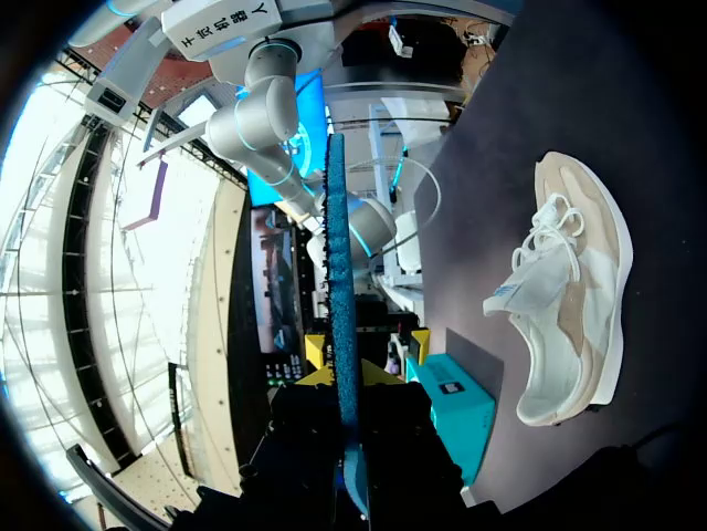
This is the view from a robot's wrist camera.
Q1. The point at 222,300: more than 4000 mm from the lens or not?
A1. yes

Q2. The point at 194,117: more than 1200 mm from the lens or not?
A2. yes

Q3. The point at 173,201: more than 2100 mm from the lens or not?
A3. yes

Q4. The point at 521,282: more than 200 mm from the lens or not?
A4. no

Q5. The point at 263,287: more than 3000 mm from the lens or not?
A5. yes

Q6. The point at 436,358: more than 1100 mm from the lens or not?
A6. no

